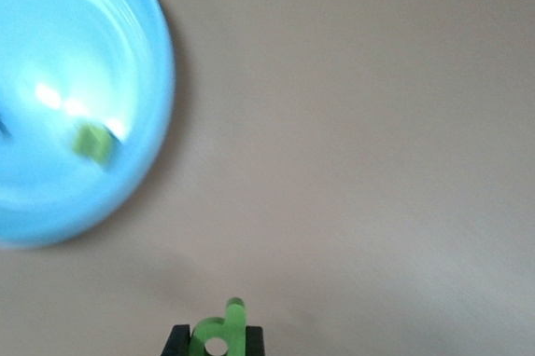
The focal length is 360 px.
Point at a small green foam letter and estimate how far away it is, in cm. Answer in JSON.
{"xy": [231, 329], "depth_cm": 14.6}
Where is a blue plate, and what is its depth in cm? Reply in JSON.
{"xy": [56, 84], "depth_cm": 22.9}
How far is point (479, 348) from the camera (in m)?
0.226
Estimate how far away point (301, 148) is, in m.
0.228
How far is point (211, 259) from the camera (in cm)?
23.2
